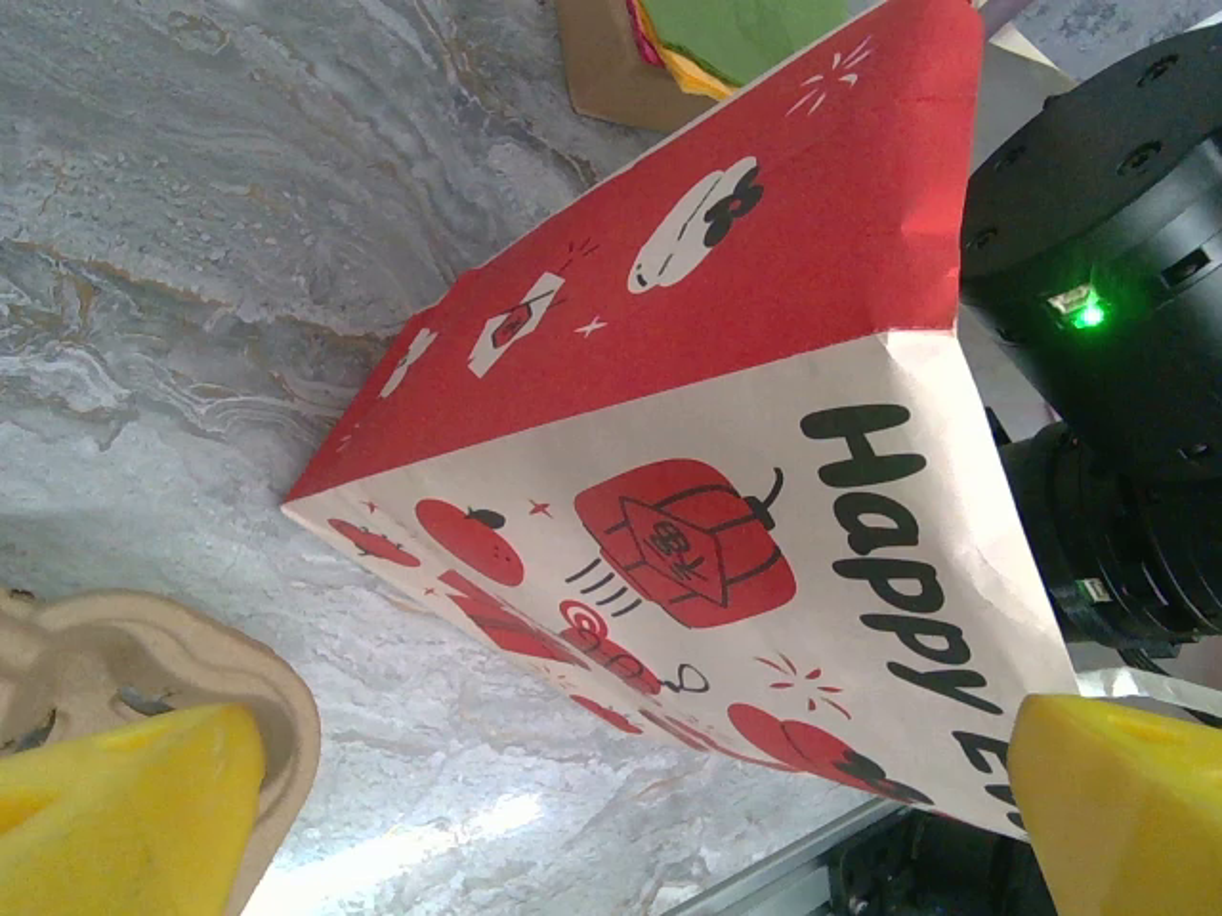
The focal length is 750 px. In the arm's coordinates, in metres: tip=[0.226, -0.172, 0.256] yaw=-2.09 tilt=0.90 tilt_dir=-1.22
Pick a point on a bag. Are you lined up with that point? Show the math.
Bag: pixel (764, 479)
Going straight down, the gripper lands at: (254, 659)
Gap right in the image ≈ 0.032 m
Gap up in the image ≈ 0.037 m
Image right, in the arm's axes = (cos(yaw), sin(yaw)) = (cos(-2.09), sin(-2.09)) = (-0.496, -0.868)
Image up, in the arm's axes = (-sin(yaw), cos(yaw)) = (0.868, -0.496)
Move = gap right · image right + gap up · image up = 0.032 · (-0.496, -0.868) + 0.037 · (0.868, -0.496) = (0.016, -0.046) m
Goal = tip + move = (0.226, -0.172) + (0.016, -0.046) = (0.242, -0.218) m
Distance to move = √(0.016² + (-0.046)²) = 0.049 m
Lined up (within 0.02 m)? 0.049 ≥ 0.02, so no
